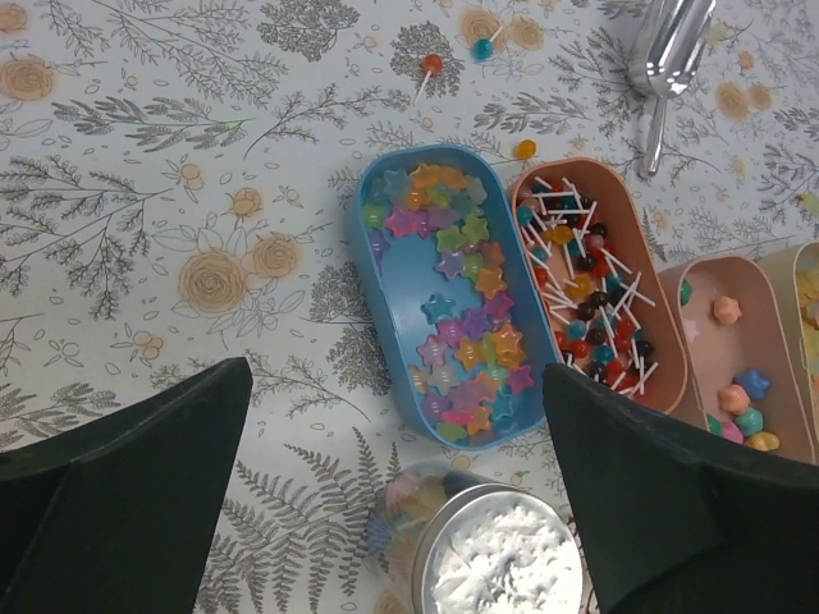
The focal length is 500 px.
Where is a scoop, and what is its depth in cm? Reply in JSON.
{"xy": [672, 45], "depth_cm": 40.4}
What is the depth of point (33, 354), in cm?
27.3
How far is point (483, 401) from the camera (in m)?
0.336
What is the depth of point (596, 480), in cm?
10.9
